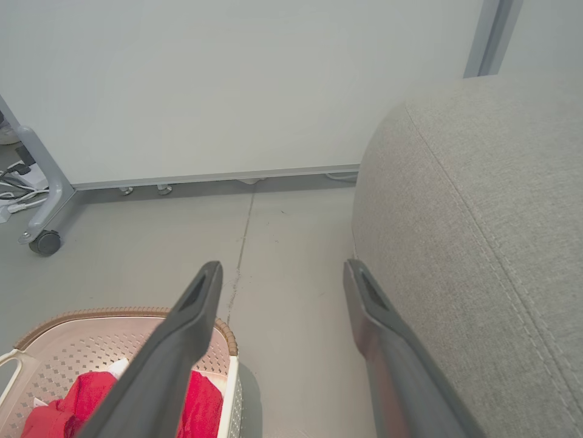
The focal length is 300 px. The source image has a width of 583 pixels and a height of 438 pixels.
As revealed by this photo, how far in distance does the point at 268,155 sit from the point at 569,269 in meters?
0.632

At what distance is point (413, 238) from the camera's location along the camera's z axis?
0.829 feet

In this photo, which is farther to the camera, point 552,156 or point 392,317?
point 552,156

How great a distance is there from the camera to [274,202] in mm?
790

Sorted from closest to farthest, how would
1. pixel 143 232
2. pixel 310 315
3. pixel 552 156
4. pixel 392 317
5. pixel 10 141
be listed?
pixel 392 317
pixel 552 156
pixel 310 315
pixel 143 232
pixel 10 141

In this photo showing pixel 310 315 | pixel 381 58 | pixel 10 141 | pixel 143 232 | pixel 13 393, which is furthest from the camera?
pixel 10 141

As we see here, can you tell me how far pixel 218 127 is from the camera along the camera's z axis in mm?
680

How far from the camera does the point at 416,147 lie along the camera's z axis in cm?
29.9

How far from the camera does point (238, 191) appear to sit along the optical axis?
2.746 ft

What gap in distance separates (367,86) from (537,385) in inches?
23.80

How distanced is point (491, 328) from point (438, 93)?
10.86 inches

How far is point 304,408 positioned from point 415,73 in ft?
2.090

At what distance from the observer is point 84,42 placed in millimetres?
560

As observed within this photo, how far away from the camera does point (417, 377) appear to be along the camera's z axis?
61mm

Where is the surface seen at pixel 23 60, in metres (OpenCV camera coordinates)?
(-0.527, -0.313, 0.574)

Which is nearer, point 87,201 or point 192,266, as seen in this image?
point 192,266

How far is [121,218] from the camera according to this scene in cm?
78.3

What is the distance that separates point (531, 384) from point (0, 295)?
0.895m

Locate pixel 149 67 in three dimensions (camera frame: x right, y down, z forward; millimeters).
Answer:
(-279, -296, 593)

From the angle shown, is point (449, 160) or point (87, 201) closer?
point (449, 160)

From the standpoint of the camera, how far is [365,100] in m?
0.651

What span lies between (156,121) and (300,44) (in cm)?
34.4

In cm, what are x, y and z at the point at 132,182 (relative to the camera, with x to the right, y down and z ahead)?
(-41.4, -9.5, 77.1)
